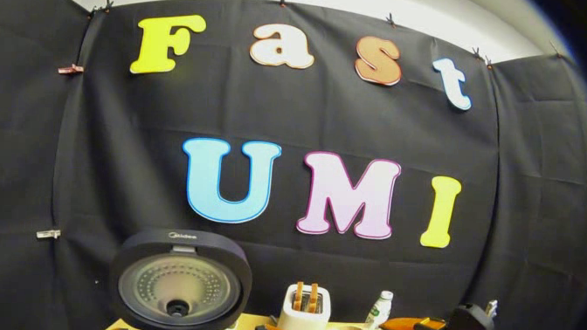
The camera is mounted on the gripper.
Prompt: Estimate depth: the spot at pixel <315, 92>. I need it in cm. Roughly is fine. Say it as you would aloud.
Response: One hundred two centimetres

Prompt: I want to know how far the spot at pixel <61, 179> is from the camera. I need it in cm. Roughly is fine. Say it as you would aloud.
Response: Seventy-eight centimetres

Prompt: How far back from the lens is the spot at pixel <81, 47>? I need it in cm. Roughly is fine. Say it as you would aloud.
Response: Eighty-seven centimetres

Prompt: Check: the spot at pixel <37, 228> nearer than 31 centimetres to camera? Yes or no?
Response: No

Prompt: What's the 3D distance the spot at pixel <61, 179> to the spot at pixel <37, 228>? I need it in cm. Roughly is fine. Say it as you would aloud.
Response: Twenty-four centimetres

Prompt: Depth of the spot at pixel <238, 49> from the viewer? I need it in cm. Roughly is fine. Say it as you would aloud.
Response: One hundred centimetres

